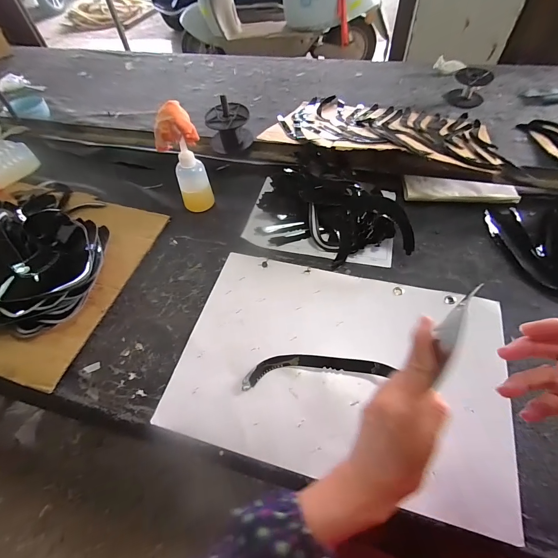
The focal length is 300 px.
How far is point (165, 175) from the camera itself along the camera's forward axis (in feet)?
2.48

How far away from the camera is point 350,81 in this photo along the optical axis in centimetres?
102.6

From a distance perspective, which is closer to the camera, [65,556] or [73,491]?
[65,556]

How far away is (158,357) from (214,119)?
1.617ft

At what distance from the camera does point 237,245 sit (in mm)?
601

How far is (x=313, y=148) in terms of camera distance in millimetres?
640

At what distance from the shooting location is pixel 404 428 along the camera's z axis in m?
0.24

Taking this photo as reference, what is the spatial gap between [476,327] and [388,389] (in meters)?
0.28

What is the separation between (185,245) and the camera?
61.1 cm

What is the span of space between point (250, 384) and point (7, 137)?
103.6 centimetres

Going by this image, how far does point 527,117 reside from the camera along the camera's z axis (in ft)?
2.82

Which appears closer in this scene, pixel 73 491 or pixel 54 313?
pixel 54 313

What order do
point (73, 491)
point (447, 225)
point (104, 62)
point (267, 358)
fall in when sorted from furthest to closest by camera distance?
point (104, 62), point (73, 491), point (447, 225), point (267, 358)

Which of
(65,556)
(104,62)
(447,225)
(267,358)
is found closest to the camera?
(267,358)

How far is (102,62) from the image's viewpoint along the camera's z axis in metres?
1.27

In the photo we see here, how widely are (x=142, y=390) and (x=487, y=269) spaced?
2.017 ft

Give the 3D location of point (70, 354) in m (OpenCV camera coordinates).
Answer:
(-0.340, 0.124, 0.489)

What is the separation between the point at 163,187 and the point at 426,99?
805 millimetres

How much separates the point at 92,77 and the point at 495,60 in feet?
7.02

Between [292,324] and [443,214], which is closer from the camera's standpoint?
[292,324]

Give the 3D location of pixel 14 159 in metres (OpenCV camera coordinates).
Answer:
(-0.662, -0.298, 0.768)

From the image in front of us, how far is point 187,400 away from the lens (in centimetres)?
43.1

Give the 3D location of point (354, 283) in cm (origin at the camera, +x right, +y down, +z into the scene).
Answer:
(13.3, 0.9, 53.9)
